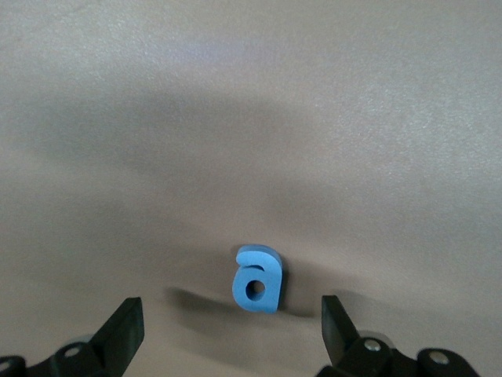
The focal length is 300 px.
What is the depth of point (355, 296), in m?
0.151
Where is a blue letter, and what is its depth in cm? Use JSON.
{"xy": [260, 263], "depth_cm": 14.4}
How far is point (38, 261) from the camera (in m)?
0.166
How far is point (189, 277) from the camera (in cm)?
15.8
